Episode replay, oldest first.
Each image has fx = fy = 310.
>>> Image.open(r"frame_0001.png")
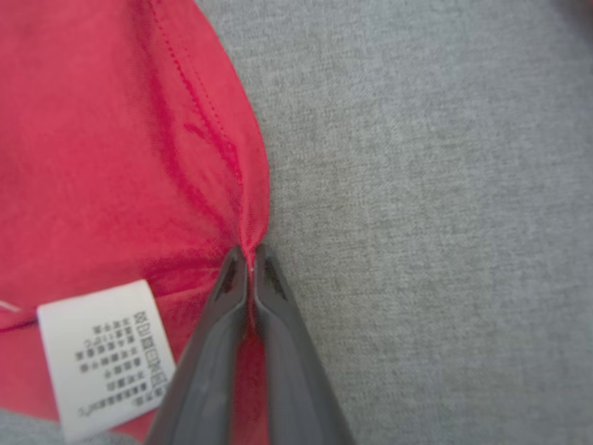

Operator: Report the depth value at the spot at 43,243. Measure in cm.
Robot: Around 9.3 cm
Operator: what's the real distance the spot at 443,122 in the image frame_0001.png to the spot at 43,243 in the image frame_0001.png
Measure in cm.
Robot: Around 13.7 cm
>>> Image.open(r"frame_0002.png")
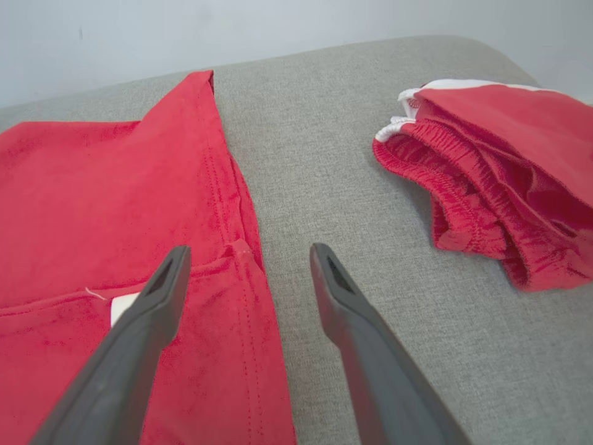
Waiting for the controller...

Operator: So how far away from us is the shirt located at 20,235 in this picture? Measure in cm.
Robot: Around 18.5 cm
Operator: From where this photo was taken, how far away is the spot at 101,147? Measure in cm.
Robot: Around 23.6 cm
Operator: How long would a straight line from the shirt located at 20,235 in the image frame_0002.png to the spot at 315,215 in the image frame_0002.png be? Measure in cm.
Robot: Around 20.3 cm
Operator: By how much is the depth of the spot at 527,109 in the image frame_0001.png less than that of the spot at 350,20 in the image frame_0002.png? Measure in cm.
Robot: 38.9 cm
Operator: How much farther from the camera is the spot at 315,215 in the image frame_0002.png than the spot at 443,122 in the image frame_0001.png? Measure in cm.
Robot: 9.6 cm
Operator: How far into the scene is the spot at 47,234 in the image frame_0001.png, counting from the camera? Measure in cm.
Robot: Around 9.4 cm
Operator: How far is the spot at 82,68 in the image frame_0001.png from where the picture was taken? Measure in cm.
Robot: Around 10.4 cm
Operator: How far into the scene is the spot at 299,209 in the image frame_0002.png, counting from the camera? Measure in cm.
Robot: Around 20.1 cm
